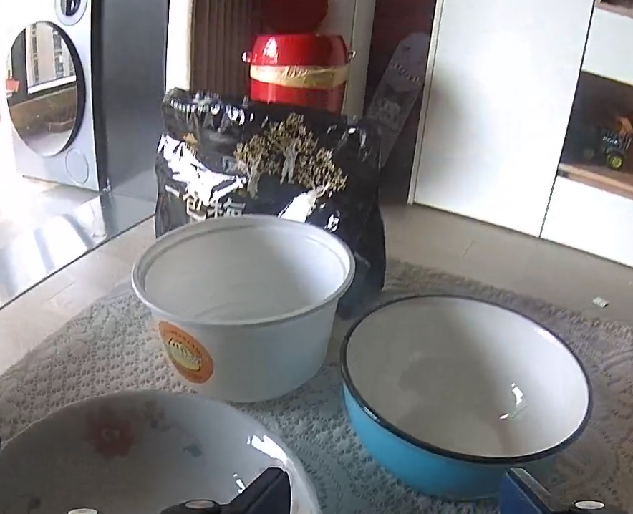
Input: Guess how far point (530, 181) is from the lens.
Output: 1.57 meters
Input: I want to know how far point (414, 496) is from the camera.
Output: 0.28 meters
Input: Is point (355, 386) in excess of 0.5 meters from the lens? Write 1 for yes and 0 for no.
Output: 0
Input: Estimate the camera's range to point (504, 228).
Output: 1.67 meters
Input: i need the depth for point (574, 36)
Output: 1.33 meters
Input: Which is closer to the camera if you compare point (301, 63) and point (315, 118)?
Output: Point (315, 118)
Input: how far is point (414, 496) from point (504, 228) in real life
Output: 1.51 meters
